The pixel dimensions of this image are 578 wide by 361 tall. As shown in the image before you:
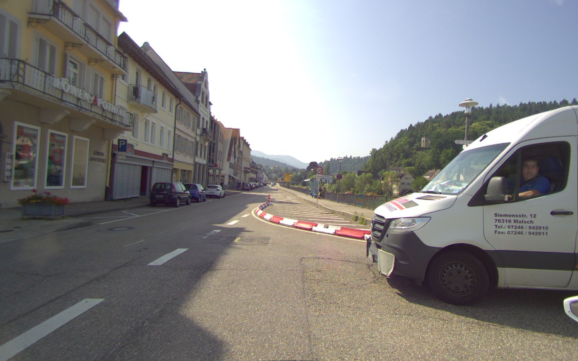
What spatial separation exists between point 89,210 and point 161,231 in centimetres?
645

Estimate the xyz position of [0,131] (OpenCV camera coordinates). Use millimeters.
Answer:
(-10486, -1789, 10700)

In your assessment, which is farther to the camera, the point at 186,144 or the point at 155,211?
the point at 186,144

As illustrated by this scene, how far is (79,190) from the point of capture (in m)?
15.4

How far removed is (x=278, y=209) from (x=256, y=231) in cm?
917

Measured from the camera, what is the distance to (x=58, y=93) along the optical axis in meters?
11.6

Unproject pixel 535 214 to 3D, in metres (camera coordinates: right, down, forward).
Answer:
(3.00, 0.37, 3.64)

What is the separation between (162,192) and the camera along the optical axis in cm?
1795

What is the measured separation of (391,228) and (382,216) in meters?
0.32

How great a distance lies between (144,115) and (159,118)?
10.1ft

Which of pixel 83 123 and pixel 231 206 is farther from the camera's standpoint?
pixel 231 206

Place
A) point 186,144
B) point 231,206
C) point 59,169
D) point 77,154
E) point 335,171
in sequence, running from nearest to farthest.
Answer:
point 59,169, point 77,154, point 231,206, point 335,171, point 186,144

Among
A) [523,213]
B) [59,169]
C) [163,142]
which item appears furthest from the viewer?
[163,142]

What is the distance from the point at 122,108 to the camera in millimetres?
19308

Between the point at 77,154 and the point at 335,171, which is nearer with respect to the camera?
the point at 77,154

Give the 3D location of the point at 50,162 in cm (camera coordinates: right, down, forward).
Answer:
(-1113, -89, 1370)

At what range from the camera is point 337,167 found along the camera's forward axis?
29.5 m

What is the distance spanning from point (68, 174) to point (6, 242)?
885 centimetres

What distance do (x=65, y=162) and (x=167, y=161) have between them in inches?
514

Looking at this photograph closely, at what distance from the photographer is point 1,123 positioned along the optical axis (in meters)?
10.7

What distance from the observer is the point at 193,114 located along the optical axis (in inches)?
1415

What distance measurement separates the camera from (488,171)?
380cm

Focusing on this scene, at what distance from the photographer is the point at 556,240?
3590 mm
